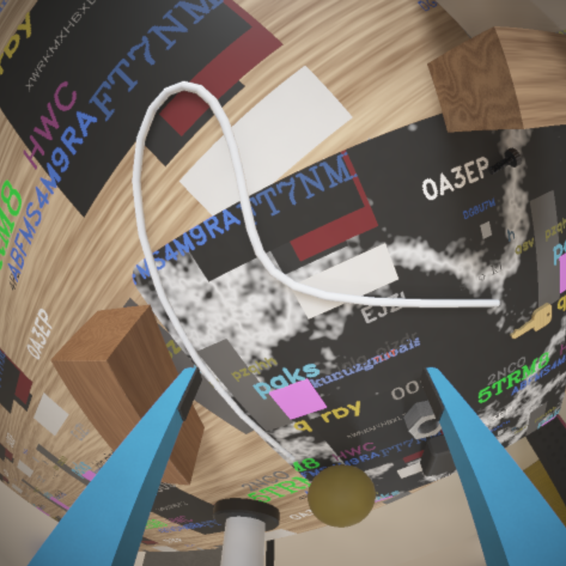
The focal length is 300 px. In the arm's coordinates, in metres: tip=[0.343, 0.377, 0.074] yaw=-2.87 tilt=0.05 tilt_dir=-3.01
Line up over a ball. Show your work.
Ball: at (341, 495)
Where the gripper would land: (304, 288)
Error right in the picture ~ 0.028 m
Error up in the picture ~ -0.181 m
Picture right, in the arm's axes = (cos(yaw), sin(yaw)) = (cos(-2.87), sin(-2.87)) = (-0.963, -0.268)
Picture up, in the arm's axes = (-sin(yaw), cos(yaw)) = (0.268, -0.963)
Move = error right * picture right + error up * picture up = 0.028 * (-0.963, -0.268) + (-0.181) * (0.268, -0.963) = (-0.075, 0.167) m
Goal = tip + move = (0.343, 0.377) + (-0.075, 0.167) = (0.268, 0.544) m
Length of the move = sqrt((-0.075)**2 + 0.167**2) = 0.183 m
Already lined up (within 0.02 m)? 0.183 >= 0.02, so no
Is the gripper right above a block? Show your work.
Block: at (126, 381)
Where the gripper would land: (304, 288)
Error right in the picture ~ -0.102 m
Error up in the picture ~ -0.030 m
Picture right, in the arm's axes = (cos(yaw), sin(yaw)) = (cos(-2.87), sin(-2.87)) = (-0.963, -0.268)
Picture up, in the arm's axes = (-sin(yaw), cos(yaw)) = (0.268, -0.963)
Move = error right * picture right + error up * picture up = -0.102 * (-0.963, -0.268) + (-0.030) * (0.268, -0.963) = (0.090, 0.056) m
Goal = tip + move = (0.343, 0.377) + (0.090, 0.056) = (0.433, 0.433) m
Length of the move = sqrt(0.090**2 + 0.056**2) = 0.106 m
Lined up (within 0.02 m)? 0.106 >= 0.02, so no
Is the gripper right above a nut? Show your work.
Nut: at (420, 415)
Where the gripper would land: (304, 288)
Error right in the picture ~ 0.093 m
Error up in the picture ~ -0.113 m
Picture right, in the arm's axes = (cos(yaw), sin(yaw)) = (cos(-2.87), sin(-2.87)) = (-0.963, -0.268)
Picture up, in the arm's axes = (-sin(yaw), cos(yaw)) = (0.268, -0.963)
Move = error right * picture right + error up * picture up = 0.093 * (-0.963, -0.268) + (-0.113) * (0.268, -0.963) = (-0.120, 0.084) m
Goal = tip + move = (0.343, 0.377) + (-0.120, 0.084) = (0.223, 0.461) m
Length of the move = sqrt((-0.120)**2 + 0.084**2) = 0.146 m
Lined up (within 0.02 m)? 0.146 >= 0.02, so no
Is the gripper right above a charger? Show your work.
Charger: at (437, 457)
Where the gripper would land: (304, 288)
Error right in the picture ~ 0.124 m
Error up in the picture ~ -0.174 m
Picture right, in the arm's axes = (cos(yaw), sin(yaw)) = (cos(-2.87), sin(-2.87)) = (-0.963, -0.268)
Picture up, in the arm's axes = (-sin(yaw), cos(yaw)) = (0.268, -0.963)
Move = error right * picture right + error up * picture up = 0.124 * (-0.963, -0.268) + (-0.174) * (0.268, -0.963) = (-0.166, 0.134) m
Goal = tip + move = (0.343, 0.377) + (-0.166, 0.134) = (0.177, 0.511) m
Length of the move = sqrt((-0.166)**2 + 0.134**2) = 0.213 m
Lined up (within 0.02 m)? 0.213 >= 0.02, so no
